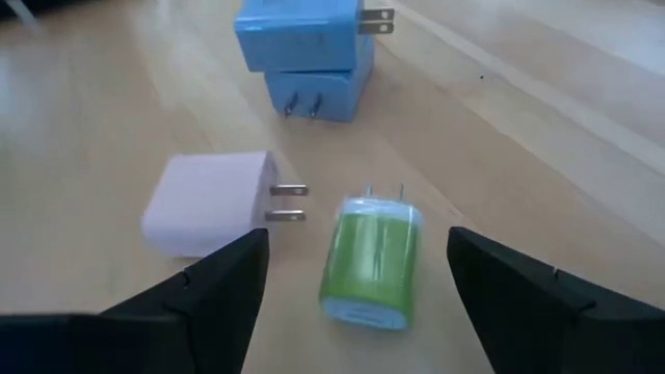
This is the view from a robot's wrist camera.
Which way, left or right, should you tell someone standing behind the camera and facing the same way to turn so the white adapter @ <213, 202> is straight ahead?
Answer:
Left.
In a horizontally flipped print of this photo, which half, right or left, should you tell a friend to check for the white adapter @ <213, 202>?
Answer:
Right.
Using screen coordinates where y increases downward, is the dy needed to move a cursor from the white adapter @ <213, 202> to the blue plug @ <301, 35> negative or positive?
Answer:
Negative.
